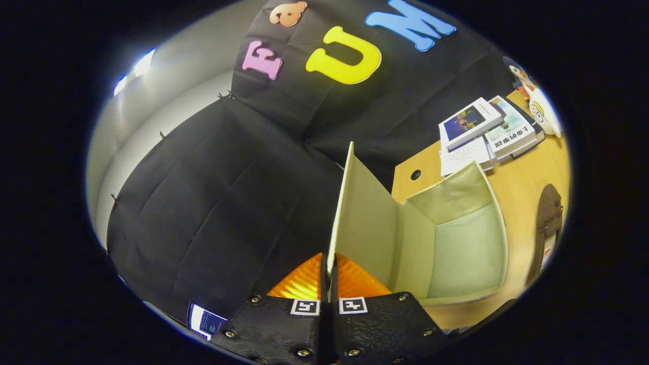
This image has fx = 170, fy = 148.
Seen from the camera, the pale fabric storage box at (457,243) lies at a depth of 28.8 cm.
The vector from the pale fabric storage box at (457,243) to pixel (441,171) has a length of 25.4 cm.
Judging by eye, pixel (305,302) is 6.5 cm from the camera.
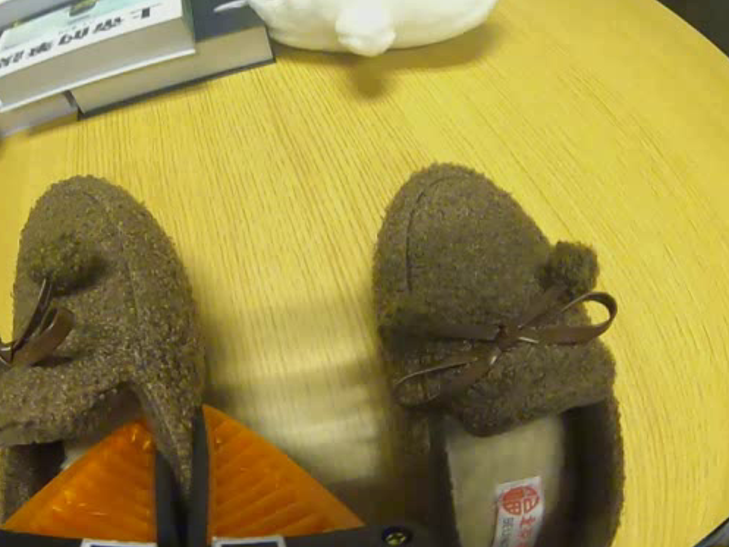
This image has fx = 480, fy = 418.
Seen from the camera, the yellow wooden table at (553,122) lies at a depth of 29.3 cm.
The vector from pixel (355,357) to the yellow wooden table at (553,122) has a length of 21.5 cm.
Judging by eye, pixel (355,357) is 21.9 cm from the camera.
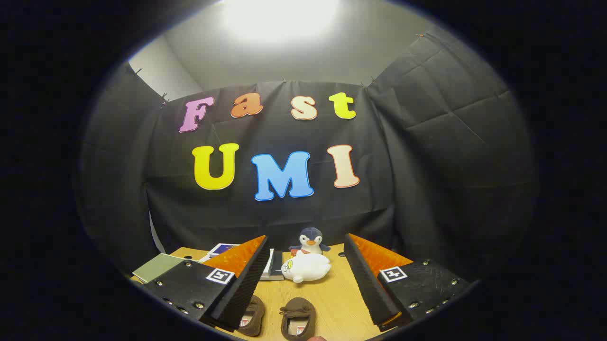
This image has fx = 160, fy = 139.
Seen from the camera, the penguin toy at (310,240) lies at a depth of 59.6 cm.
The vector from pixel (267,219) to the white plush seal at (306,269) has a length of 47.2 cm.
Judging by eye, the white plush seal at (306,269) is 46.8 cm from the camera.
